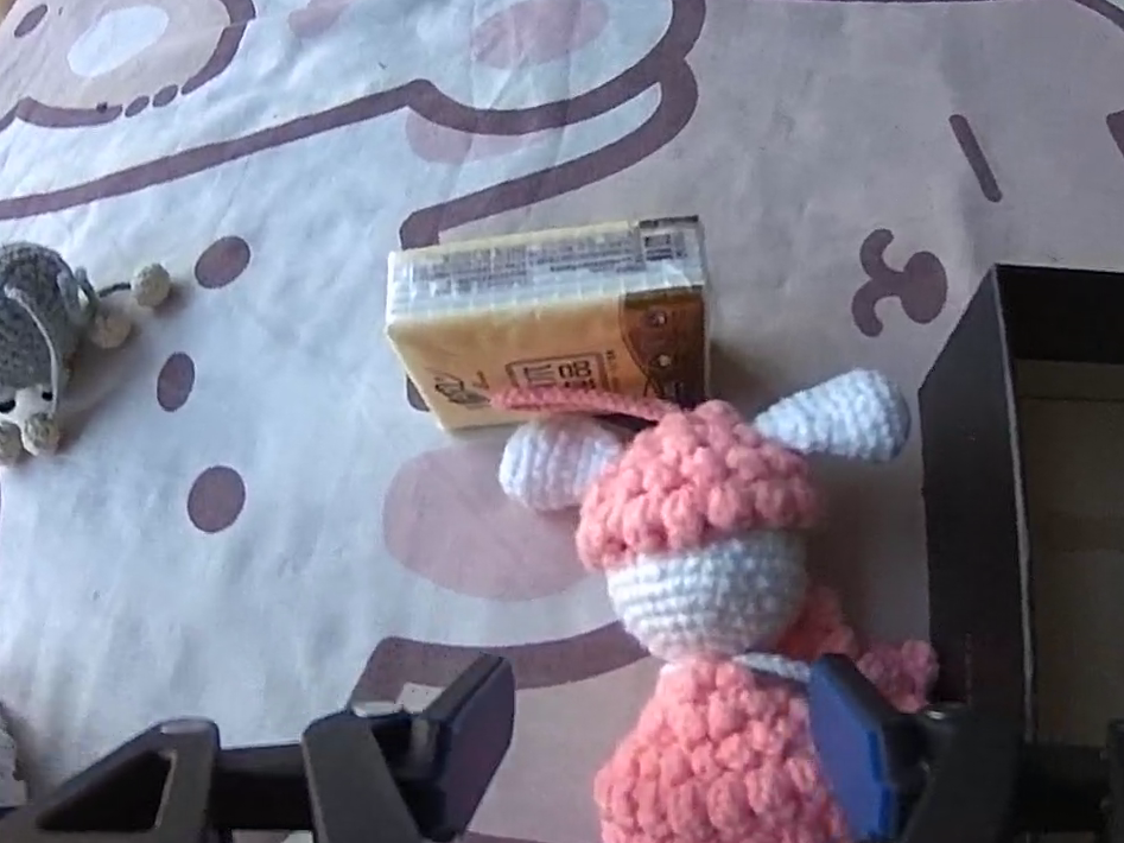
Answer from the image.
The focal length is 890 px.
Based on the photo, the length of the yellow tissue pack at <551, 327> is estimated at 7.3 cm.
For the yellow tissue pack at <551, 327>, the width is 3.8 cm.
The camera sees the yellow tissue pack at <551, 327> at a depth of 19.5 cm.
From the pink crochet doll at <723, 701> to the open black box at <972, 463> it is 7.5 cm.
